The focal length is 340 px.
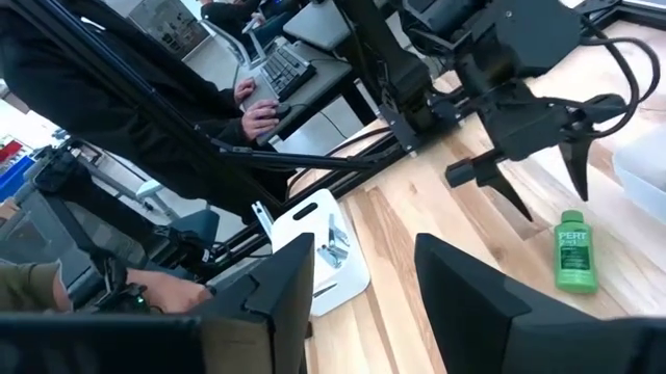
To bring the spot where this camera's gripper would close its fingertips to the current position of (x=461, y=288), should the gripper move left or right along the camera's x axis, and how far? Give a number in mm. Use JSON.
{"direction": "right", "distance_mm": 18}

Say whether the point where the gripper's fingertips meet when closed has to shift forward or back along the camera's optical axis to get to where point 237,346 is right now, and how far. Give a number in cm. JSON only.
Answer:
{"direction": "back", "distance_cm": 6.3}

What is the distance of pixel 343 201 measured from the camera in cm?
71.4

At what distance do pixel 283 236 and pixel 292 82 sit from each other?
607 mm

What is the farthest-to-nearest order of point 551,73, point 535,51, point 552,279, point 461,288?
point 551,73 → point 552,279 → point 535,51 → point 461,288

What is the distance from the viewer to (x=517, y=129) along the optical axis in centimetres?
33.2

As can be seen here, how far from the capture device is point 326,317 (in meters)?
0.555

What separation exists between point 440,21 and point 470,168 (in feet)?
0.535

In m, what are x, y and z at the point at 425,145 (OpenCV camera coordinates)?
(0.182, -0.086, 0.673)

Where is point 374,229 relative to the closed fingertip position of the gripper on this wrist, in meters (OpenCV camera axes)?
(0.063, 0.054, 0.505)

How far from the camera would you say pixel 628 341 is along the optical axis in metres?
0.037

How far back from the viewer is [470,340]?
72mm

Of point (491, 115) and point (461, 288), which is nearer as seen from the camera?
point (461, 288)

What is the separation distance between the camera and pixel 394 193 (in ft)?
2.103

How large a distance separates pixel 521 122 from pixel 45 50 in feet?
3.348

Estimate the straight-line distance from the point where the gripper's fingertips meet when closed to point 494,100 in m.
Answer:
0.309

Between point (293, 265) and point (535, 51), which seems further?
point (535, 51)

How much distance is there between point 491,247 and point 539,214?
0.077 m

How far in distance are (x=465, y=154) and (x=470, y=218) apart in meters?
0.139

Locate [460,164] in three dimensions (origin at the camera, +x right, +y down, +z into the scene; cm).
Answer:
(14.7, -2.9, 39.1)

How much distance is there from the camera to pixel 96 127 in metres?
0.877

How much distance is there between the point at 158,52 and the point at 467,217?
1.160 metres

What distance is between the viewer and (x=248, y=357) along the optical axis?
1.96 inches

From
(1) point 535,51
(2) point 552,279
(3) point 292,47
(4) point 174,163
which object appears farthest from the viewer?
(3) point 292,47

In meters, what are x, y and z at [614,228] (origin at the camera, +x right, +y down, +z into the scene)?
(0.331, 0.046, 0.394)

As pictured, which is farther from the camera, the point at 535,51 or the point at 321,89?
the point at 321,89

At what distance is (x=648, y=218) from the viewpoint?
1.246 feet
